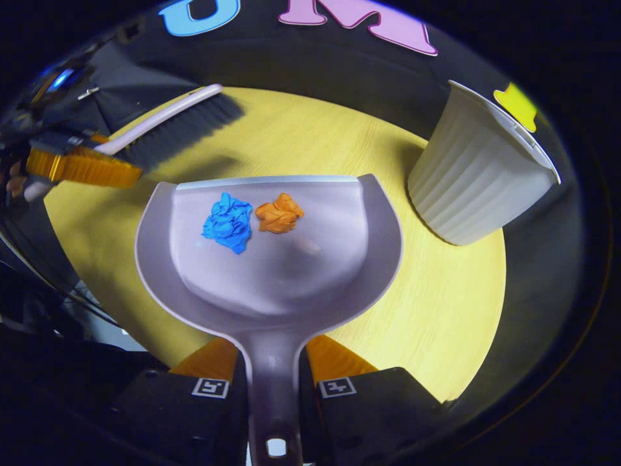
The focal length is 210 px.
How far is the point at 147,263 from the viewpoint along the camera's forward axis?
11.3 cm

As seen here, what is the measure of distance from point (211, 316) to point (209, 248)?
67mm

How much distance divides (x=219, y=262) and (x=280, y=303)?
0.062 metres

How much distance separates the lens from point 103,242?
0.150 meters

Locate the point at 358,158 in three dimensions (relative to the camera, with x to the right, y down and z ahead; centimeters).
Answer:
(7.0, -11.6, 26.7)

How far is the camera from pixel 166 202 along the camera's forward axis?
0.514 ft

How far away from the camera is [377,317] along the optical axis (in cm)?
16.1

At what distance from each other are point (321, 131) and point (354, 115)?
5.04 inches

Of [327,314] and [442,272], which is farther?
[442,272]

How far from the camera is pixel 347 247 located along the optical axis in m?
0.173

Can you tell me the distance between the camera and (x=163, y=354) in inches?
4.59

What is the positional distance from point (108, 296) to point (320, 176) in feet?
0.851

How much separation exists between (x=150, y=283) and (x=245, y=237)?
3.40 inches

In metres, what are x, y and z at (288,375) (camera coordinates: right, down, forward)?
(-0.007, 0.081, 0.081)

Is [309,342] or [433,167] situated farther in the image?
[433,167]

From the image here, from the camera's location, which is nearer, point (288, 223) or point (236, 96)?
point (288, 223)

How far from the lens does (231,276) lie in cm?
15.1

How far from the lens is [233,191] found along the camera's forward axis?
0.177 metres

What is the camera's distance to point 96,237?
15.0 centimetres

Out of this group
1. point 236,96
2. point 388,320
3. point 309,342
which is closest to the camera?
point 309,342

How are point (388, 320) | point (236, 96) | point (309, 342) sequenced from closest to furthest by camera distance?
point (309, 342)
point (388, 320)
point (236, 96)

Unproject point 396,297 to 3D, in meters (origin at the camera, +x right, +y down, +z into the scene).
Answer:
(0.082, 0.065, 0.173)
